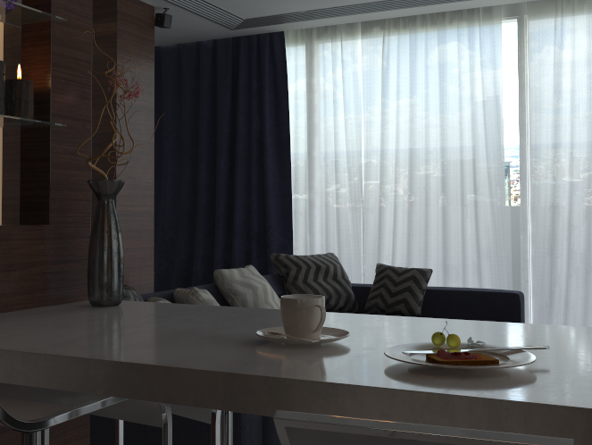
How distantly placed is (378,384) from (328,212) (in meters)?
5.36

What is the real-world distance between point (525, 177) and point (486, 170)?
0.28 metres

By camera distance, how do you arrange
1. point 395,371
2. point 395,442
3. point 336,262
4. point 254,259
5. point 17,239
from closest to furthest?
point 395,442 → point 395,371 → point 17,239 → point 336,262 → point 254,259

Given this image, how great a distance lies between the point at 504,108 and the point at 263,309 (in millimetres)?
4448

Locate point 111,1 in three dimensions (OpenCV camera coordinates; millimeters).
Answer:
(-1272, -1521, 5306)

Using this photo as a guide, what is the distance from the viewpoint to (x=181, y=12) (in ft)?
19.3

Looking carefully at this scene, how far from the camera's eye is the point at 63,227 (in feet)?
7.09

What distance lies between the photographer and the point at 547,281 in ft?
18.9

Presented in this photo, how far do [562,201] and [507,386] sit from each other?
4891mm

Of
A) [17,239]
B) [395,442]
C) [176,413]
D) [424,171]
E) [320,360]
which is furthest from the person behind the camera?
[424,171]

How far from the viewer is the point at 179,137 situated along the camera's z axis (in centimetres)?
701

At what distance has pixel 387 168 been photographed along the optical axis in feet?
20.6

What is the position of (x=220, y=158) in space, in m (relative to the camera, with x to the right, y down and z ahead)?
(-0.65, -0.55, 6.77)

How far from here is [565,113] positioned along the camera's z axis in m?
5.74

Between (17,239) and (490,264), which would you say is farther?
(490,264)

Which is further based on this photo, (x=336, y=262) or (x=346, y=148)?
(x=346, y=148)

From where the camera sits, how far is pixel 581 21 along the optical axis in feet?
18.7

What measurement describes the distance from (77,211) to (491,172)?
4300mm

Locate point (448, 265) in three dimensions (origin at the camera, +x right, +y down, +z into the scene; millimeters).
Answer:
(1155, 325, 6086)

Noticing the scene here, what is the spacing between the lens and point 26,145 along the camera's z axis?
2.14 metres

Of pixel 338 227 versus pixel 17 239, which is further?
pixel 338 227

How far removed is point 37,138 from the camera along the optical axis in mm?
2124

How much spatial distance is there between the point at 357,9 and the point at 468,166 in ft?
4.77
